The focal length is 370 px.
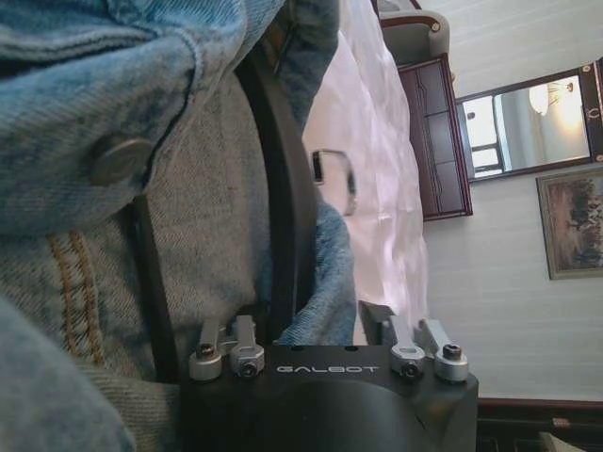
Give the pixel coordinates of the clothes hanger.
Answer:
(284, 198)

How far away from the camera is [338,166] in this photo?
35.5 centimetres
